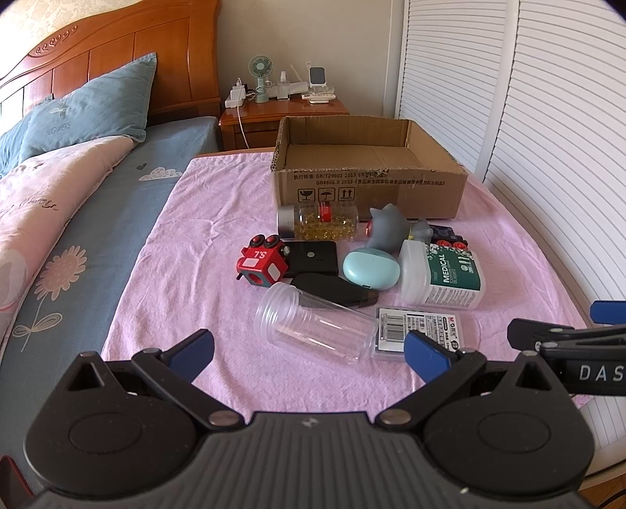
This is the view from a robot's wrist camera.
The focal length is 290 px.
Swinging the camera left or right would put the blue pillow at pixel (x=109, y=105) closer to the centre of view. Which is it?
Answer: Left
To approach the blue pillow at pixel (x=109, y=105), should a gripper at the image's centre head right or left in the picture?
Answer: Left
